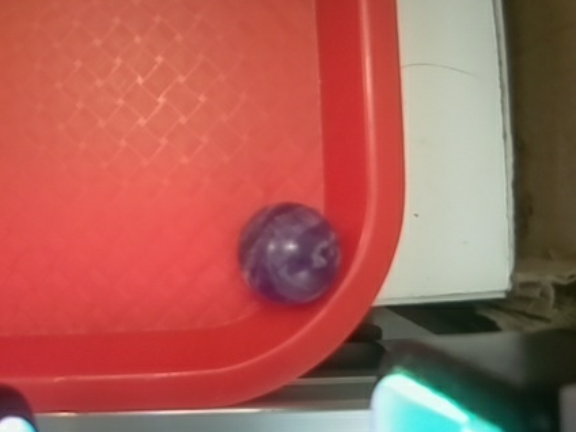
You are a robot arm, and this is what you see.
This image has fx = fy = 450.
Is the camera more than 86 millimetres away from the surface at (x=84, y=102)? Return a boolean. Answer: True
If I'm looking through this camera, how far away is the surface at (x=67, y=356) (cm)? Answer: 11.2 centimetres or so.
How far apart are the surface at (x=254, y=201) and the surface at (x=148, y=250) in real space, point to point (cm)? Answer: I'd say 3.4 centimetres.
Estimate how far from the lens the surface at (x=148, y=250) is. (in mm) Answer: It's roughly 126 millimetres from the lens.
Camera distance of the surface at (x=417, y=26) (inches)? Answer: Looks like 5.7 inches.
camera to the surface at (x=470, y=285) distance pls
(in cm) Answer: Its depth is about 14.5 centimetres.
